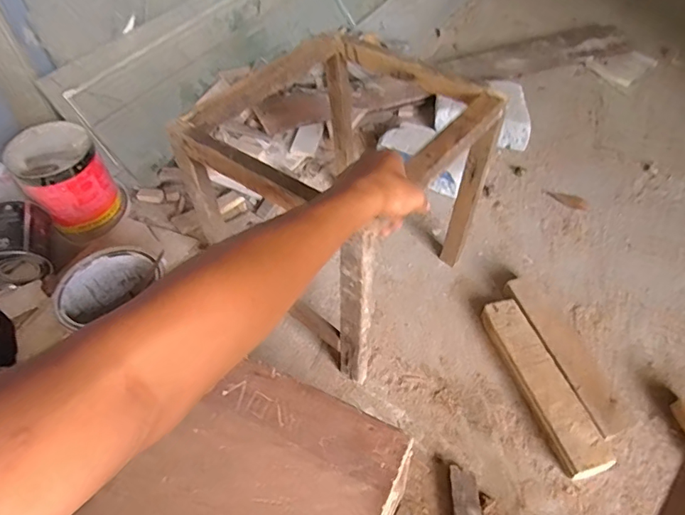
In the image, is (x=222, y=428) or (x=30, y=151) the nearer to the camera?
(x=222, y=428)

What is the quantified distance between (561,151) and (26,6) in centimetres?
111.6

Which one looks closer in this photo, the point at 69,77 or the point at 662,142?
the point at 69,77

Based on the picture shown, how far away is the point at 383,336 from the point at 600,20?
131.8 centimetres

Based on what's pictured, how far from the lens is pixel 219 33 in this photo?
1174 millimetres

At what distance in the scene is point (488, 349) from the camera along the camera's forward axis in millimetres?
742

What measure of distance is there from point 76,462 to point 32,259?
30.58 inches

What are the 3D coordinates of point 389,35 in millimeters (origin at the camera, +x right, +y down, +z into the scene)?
(144, -678, 1434)

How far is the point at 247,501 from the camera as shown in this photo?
0.421 metres

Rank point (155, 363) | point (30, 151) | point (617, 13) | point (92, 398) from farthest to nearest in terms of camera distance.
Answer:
point (617, 13) → point (30, 151) → point (155, 363) → point (92, 398)

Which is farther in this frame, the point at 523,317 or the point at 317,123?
the point at 317,123

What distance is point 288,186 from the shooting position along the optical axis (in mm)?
520

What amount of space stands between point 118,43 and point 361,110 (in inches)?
21.55

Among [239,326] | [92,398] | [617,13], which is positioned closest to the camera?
[92,398]

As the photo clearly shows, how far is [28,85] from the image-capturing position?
94.2cm

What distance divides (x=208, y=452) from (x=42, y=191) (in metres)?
0.648

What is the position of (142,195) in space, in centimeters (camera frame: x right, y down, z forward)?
(-42.5, -13.2, 99.9)

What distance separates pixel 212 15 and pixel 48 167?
0.591m

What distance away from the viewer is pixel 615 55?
50.12 inches

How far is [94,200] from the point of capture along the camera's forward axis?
918 mm

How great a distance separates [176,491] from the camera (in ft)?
1.404

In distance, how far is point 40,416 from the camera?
19.1 centimetres

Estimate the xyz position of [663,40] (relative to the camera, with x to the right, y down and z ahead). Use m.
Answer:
(0.922, -0.622, 1.351)
